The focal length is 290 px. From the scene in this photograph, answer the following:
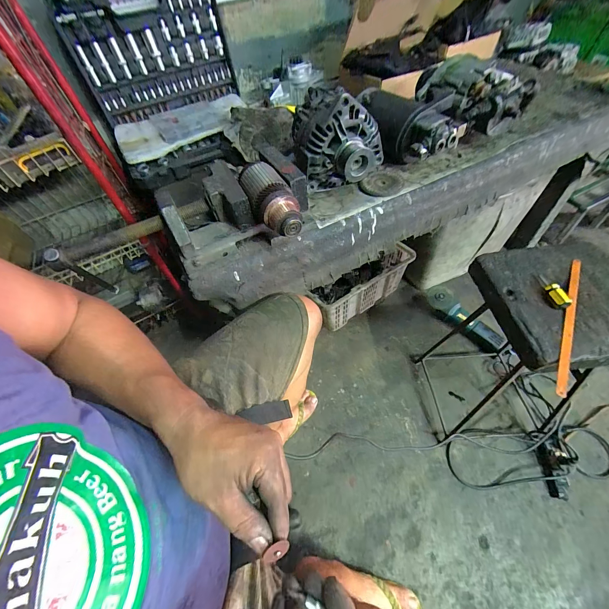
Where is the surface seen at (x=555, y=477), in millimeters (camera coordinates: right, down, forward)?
(605, 416, 692)

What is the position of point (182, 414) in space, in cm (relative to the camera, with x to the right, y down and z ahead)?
(-12.0, 10.9, 28.4)

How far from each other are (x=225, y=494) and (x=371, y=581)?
0.61m

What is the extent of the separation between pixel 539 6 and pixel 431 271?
131.7cm

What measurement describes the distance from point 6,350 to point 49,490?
10.3 cm

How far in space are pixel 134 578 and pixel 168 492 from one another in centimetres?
6.4

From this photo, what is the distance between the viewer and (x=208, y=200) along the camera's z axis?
508 millimetres

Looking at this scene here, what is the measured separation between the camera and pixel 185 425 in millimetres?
276

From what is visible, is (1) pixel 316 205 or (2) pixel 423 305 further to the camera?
(2) pixel 423 305

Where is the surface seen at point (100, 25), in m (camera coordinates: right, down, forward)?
(-0.469, -0.642, 0.663)

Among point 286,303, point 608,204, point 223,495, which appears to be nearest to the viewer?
point 223,495

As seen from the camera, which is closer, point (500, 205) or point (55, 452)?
point (55, 452)

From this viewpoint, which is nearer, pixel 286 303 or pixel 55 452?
pixel 55 452

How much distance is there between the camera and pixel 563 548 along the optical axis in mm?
663

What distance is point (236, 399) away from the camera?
1.460 ft

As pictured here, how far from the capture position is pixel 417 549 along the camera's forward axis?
683mm

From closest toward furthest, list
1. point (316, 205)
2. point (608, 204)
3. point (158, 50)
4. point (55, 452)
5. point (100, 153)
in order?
point (55, 452)
point (316, 205)
point (158, 50)
point (100, 153)
point (608, 204)

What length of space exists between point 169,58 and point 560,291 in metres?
1.03

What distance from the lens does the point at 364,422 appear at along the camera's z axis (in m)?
0.87

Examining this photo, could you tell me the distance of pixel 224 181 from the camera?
0.51 meters

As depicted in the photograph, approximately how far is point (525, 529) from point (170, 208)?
104.2 cm

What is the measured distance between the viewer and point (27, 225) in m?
0.88

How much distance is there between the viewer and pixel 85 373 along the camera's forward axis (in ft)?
1.05
